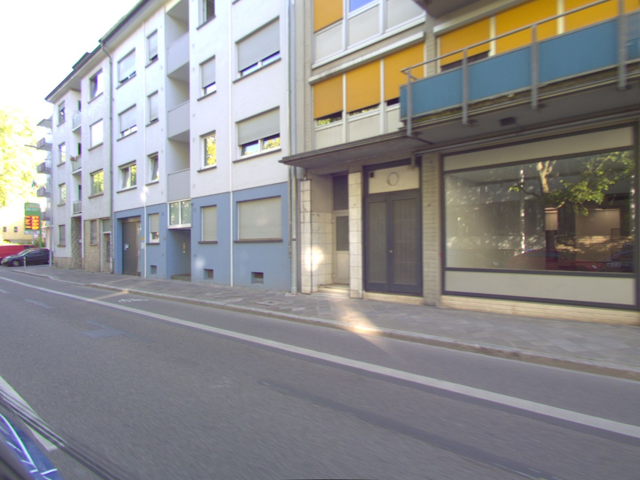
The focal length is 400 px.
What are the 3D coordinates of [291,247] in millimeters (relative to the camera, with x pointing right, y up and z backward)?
(-864, -224, -12013)

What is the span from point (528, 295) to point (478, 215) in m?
3.07

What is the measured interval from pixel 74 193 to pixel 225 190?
18.8 metres

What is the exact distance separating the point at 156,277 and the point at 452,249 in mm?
14344

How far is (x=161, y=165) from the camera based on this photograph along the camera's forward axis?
18.3 metres

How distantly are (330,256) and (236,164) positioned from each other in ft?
16.0

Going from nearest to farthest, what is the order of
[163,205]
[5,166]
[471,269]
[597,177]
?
1. [471,269]
2. [597,177]
3. [163,205]
4. [5,166]

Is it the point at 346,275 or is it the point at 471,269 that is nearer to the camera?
the point at 471,269

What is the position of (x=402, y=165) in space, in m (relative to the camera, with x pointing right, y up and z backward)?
(2.00, 1.74, -9.56)

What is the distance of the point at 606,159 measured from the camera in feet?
24.2

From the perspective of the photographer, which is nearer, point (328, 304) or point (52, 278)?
point (328, 304)

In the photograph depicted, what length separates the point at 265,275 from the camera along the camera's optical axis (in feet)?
42.7

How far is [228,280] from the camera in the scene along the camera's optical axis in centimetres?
1453

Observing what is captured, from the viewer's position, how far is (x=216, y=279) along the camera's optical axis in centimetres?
1507

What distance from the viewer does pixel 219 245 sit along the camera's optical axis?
14991 millimetres

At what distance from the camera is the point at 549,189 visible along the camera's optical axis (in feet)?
46.8

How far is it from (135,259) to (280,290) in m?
11.9

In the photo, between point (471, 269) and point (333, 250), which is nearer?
point (471, 269)

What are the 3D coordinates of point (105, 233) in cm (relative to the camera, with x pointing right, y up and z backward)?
(-1248, 36, -2372)

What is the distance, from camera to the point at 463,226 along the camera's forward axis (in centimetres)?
949

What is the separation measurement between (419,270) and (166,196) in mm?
12920

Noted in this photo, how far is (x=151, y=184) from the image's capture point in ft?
63.7

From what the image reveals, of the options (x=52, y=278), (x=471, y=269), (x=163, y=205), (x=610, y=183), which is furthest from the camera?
(x=52, y=278)
